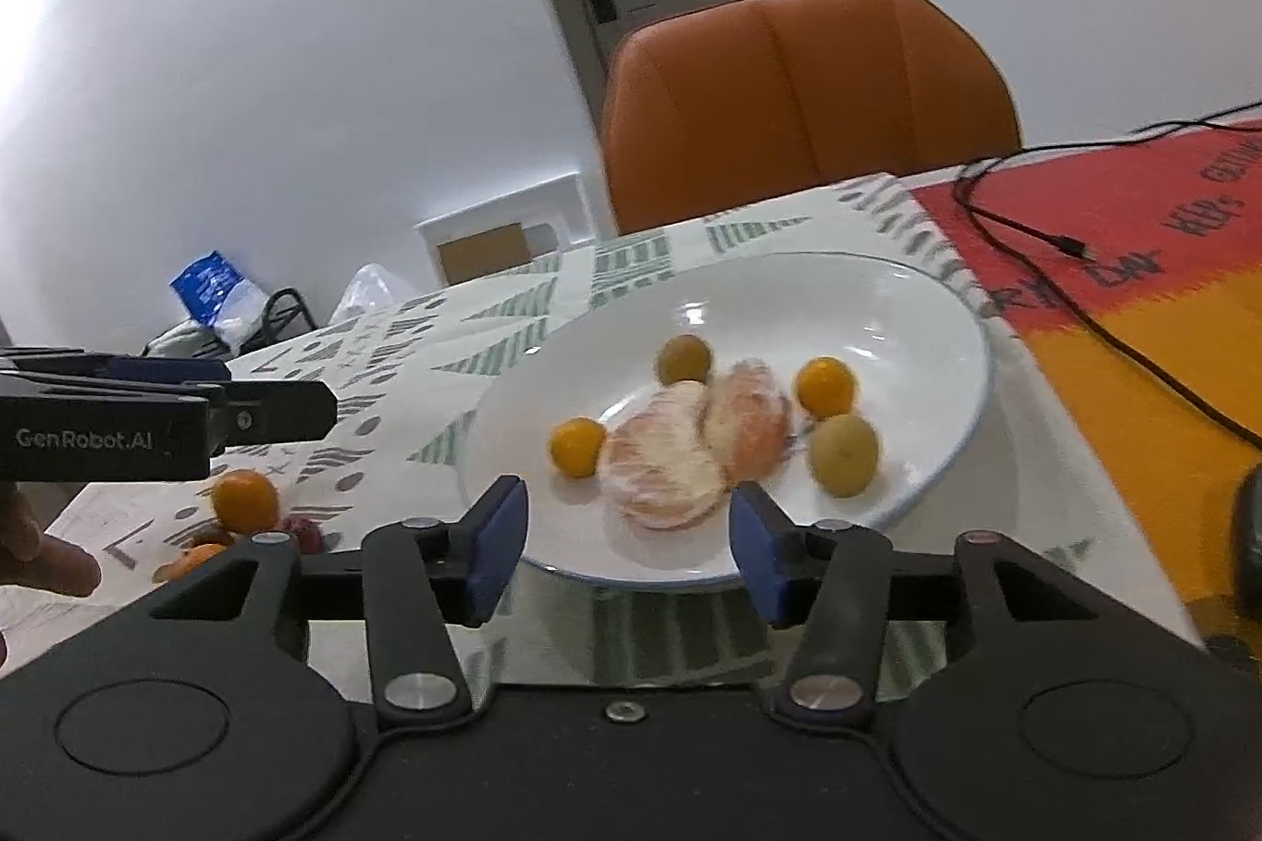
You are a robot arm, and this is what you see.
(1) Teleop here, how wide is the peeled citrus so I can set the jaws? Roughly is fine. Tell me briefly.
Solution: I'd say 41 mm.
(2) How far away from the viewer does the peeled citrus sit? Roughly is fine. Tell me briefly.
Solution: Around 253 mm.
